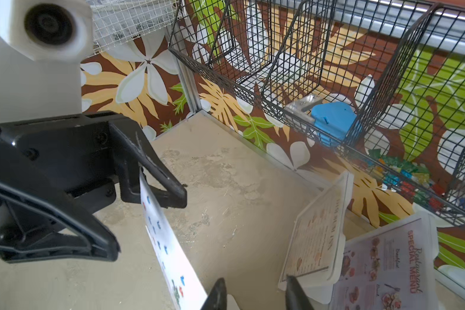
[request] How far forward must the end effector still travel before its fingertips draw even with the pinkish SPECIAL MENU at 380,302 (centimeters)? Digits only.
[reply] 12
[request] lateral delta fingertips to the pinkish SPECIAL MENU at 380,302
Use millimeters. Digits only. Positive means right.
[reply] +180
